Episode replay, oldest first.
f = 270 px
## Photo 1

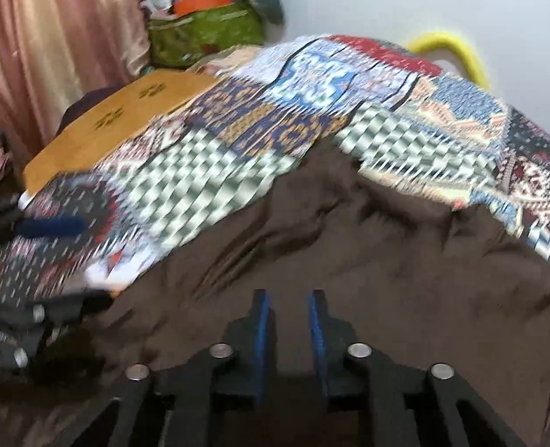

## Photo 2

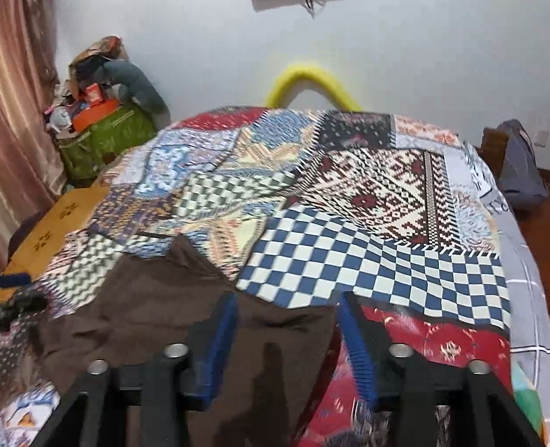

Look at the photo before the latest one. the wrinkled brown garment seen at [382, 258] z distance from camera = 16 centimeters.
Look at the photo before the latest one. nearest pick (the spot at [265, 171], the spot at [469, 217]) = The spot at [469, 217].
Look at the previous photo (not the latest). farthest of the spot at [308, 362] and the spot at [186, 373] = The spot at [308, 362].
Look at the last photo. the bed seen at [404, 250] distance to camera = 25 centimeters.
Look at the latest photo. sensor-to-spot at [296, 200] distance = 31 centimeters.
